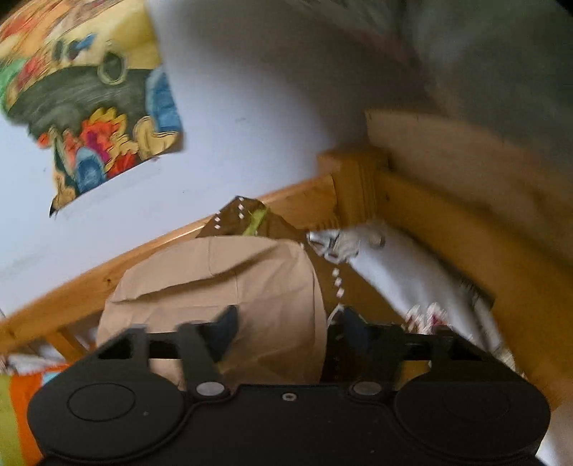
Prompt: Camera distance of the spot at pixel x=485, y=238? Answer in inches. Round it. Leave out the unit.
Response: 7

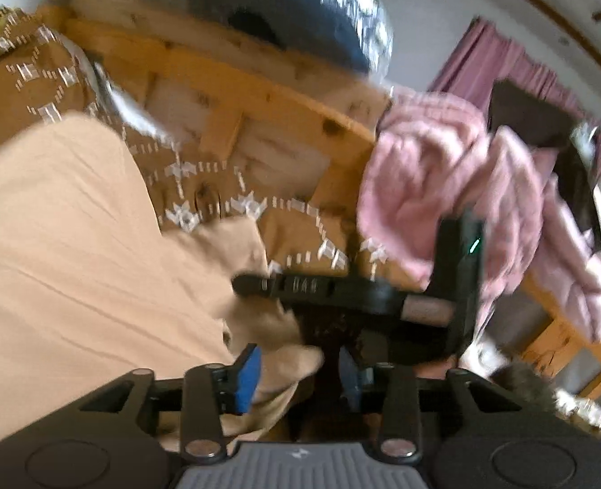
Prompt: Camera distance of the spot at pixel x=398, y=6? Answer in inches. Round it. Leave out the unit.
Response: 93

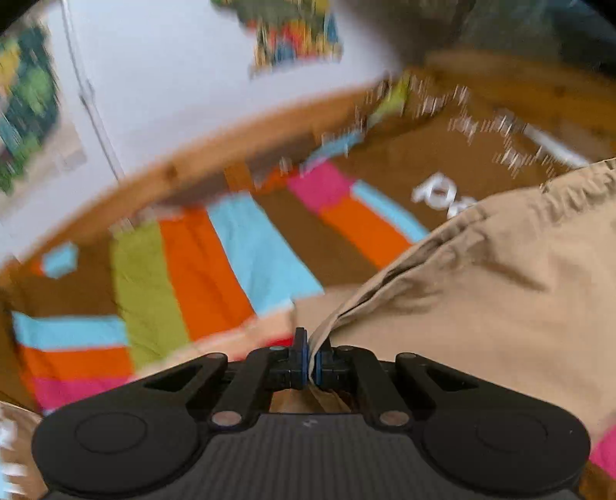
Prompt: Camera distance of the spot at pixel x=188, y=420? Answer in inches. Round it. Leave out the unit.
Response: 2

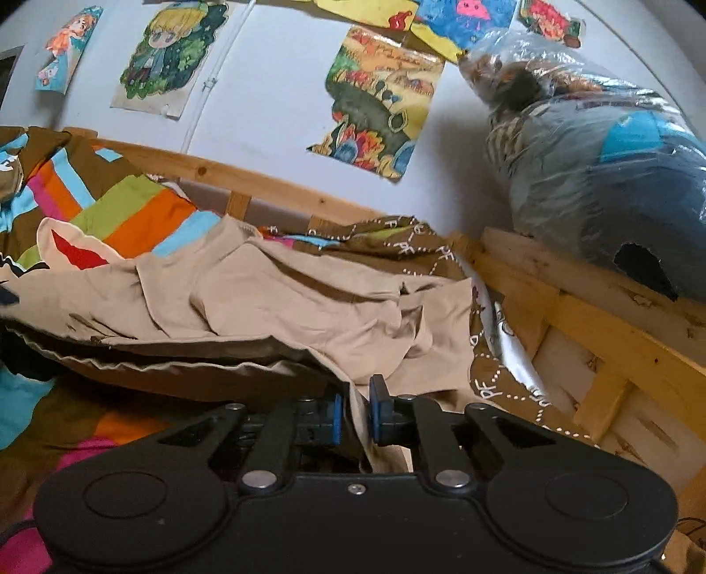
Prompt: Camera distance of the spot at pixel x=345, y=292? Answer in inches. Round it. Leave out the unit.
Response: 17

